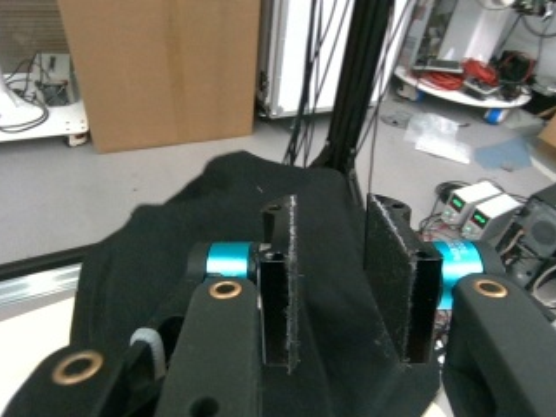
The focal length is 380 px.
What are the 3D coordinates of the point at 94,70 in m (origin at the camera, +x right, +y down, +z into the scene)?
(-0.723, -0.546, 1.512)

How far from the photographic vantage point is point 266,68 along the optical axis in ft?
5.810

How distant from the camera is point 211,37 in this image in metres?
1.565

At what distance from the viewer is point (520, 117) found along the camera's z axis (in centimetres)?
247.4

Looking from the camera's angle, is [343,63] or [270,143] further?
[270,143]

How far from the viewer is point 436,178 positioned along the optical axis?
1841 mm

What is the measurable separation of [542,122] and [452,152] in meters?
0.940

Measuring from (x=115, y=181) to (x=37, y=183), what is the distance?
0.294m

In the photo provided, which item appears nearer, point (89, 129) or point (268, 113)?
point (89, 129)

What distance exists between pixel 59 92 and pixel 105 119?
15.90 inches

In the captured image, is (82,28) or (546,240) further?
(82,28)

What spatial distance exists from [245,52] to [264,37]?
124 mm

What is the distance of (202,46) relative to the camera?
157.8 cm

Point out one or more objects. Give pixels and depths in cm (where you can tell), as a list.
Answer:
- black hat (212, 209)
- cardboard sheet (160, 59): 156.2 cm

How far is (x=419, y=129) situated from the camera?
86.98 inches

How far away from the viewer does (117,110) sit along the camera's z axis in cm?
164.5

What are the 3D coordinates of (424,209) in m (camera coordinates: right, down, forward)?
(0.651, 0.004, 1.643)

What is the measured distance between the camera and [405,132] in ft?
7.087
